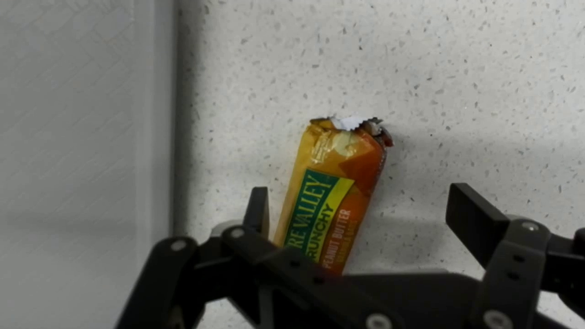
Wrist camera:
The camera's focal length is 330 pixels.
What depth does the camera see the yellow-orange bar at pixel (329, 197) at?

Approximately 16.5 centimetres.

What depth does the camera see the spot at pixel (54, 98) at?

Approximately 15.5 centimetres.

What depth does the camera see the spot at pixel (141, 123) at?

Approximately 16.3 centimetres.

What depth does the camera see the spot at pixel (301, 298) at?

Approximately 8.0 centimetres.

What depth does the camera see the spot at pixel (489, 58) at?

Approximately 17.9 centimetres.

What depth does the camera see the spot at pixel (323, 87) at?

Approximately 17.3 centimetres.

